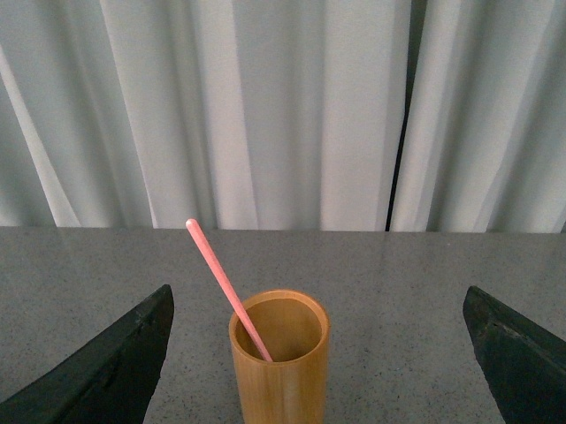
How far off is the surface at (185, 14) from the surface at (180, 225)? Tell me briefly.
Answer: Close to 352 mm.
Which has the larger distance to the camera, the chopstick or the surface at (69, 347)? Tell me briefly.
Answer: Probably the surface at (69, 347).
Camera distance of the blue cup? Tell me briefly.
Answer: This photo doesn't show any blue cup.
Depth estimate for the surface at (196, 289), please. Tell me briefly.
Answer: 509 mm, roughly.
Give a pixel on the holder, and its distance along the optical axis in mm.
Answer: (280, 366), 246 mm
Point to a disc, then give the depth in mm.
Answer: This photo doesn't show any disc.
